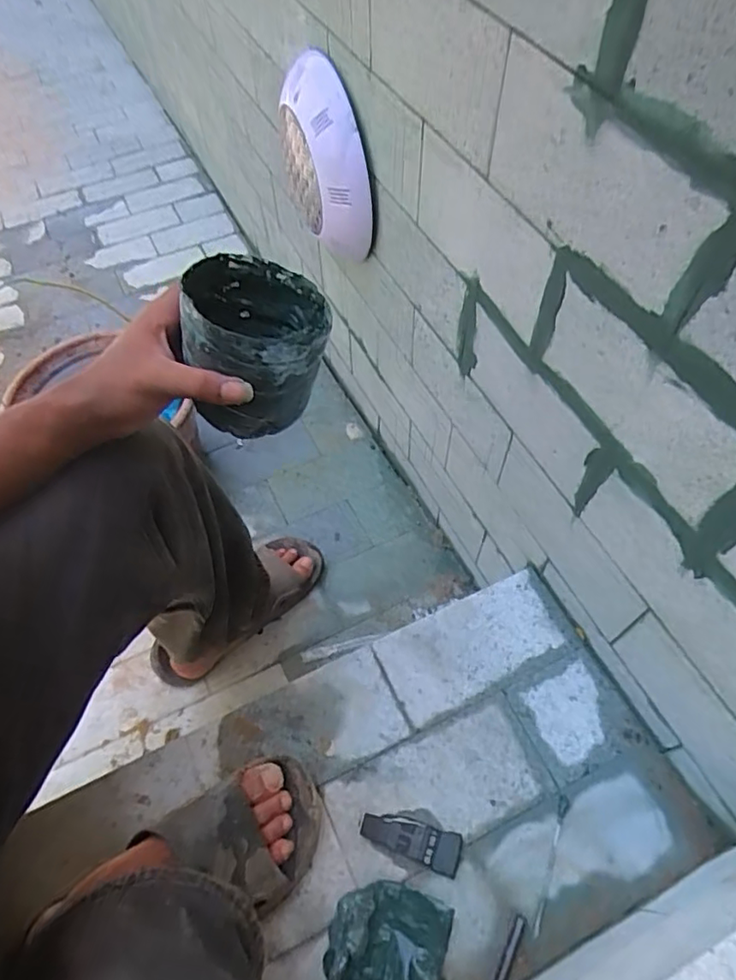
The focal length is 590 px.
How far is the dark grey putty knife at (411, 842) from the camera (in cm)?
52.4
